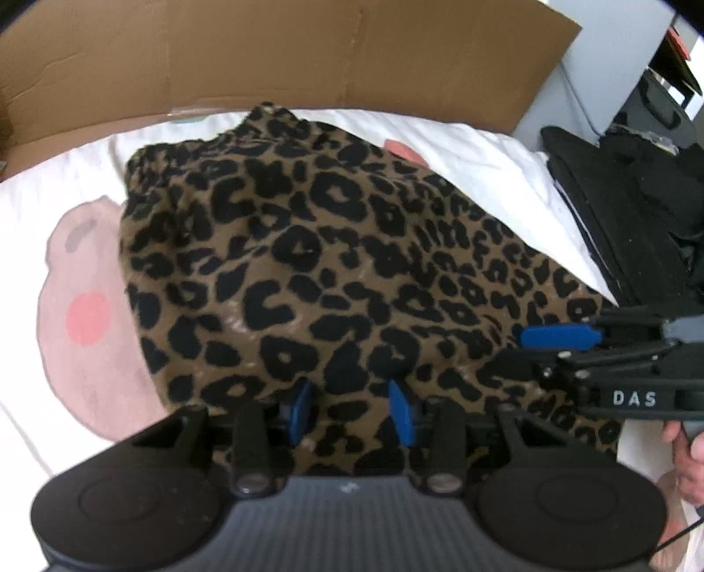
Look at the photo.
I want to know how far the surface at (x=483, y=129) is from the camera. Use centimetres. 34.1 centimetres
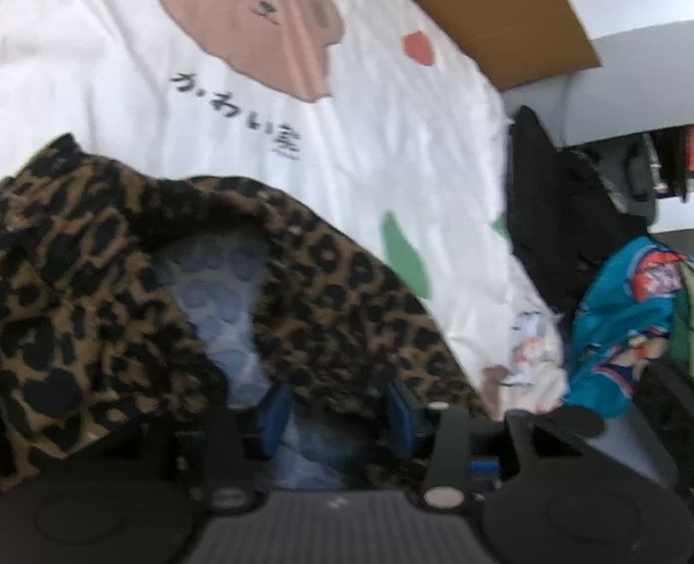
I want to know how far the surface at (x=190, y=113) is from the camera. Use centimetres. 18.0 centimetres
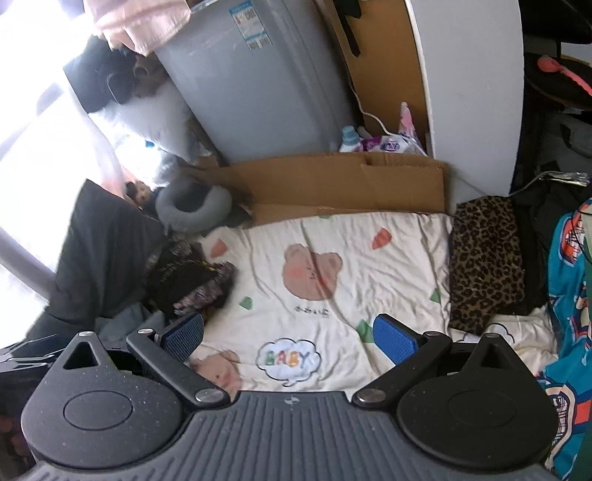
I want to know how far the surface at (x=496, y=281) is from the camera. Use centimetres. 51.6 centimetres
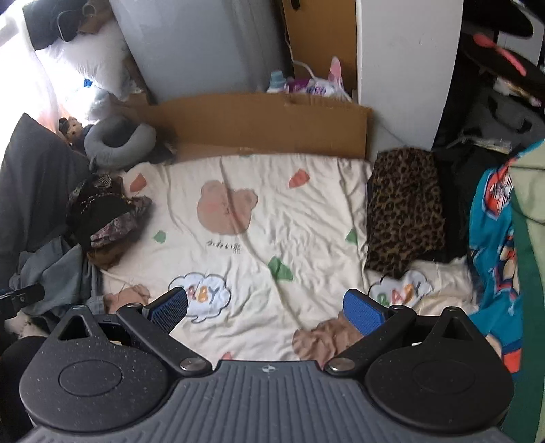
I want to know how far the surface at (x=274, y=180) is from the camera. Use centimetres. 73.9 centimetres
